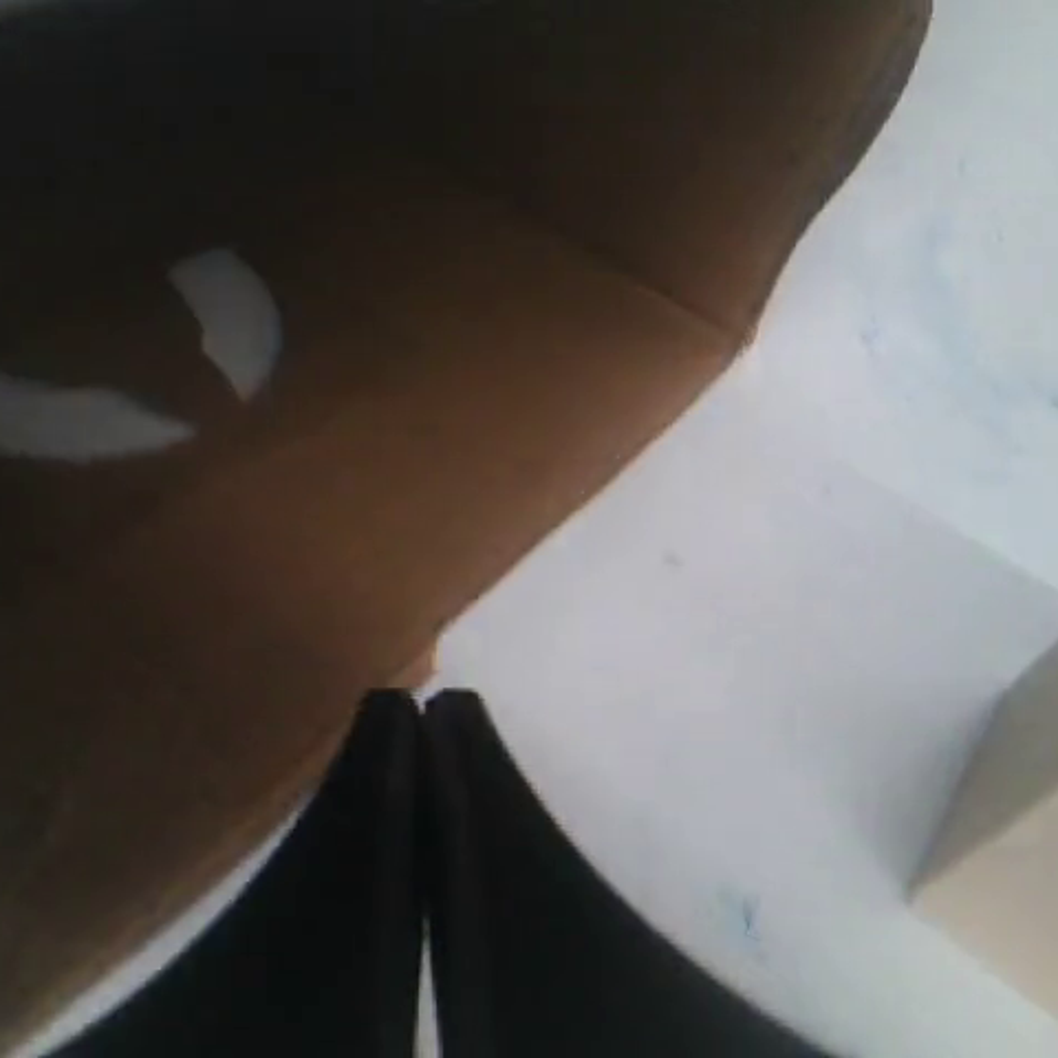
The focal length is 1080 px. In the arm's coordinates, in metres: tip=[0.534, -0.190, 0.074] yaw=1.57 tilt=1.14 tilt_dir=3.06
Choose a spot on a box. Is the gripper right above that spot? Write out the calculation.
Box: at (256, 596)
Spot straight below the gripper: (358, 937)
Error right in the image ~ -0.019 m
Error up in the image ~ 0.055 m
Image right, in the arm's axes = (cos(yaw), sin(yaw)) = (cos(1.57), sin(1.57)) = (0.001, 1.000)
Image up, in the arm's axes = (-sin(yaw), cos(yaw)) = (-1.000, 0.001)
Move = error right * image right + error up * image up = -0.019 * (0.001, 1.000) + 0.055 * (-1.000, 0.001) = (-0.055, -0.019) m
Goal = tip + move = (0.534, -0.190) + (-0.055, -0.019) = (0.479, -0.209) m
Distance to move = sqrt((-0.055)**2 + (-0.019)**2) = 0.058 m
Lined up (within 0.02 m)? 0.058 >= 0.02, so no
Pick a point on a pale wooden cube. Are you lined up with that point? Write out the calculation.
Pale wooden cube: at (1037, 871)
Spot straight below the gripper: (358, 937)
Error right in the image ~ 0.090 m
Error up in the image ~ 0.005 m
Image right, in the arm's axes = (cos(yaw), sin(yaw)) = (cos(1.57), sin(1.57)) = (0.001, 1.000)
Image up, in the arm's axes = (-sin(yaw), cos(yaw)) = (-1.000, 0.001)
Move = error right * image right + error up * image up = 0.090 * (0.001, 1.000) + 0.005 * (-1.000, 0.001) = (-0.005, 0.090) m
Goal = tip + move = (0.534, -0.190) + (-0.005, 0.090) = (0.529, -0.100) m
Distance to move = sqrt((-0.005)**2 + 0.090**2) = 0.090 m
Lined up (within 0.02 m)? 0.090 >= 0.02, so no
